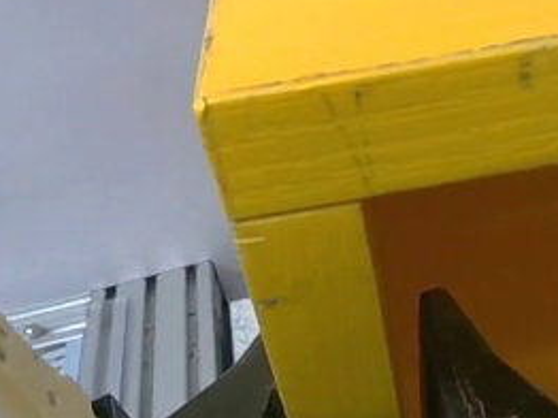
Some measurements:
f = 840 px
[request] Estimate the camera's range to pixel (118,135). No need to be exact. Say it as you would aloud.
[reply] Fifty-seven centimetres.
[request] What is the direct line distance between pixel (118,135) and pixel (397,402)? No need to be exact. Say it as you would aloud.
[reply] Fifty centimetres.
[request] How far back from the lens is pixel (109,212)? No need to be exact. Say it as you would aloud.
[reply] Sixty centimetres.
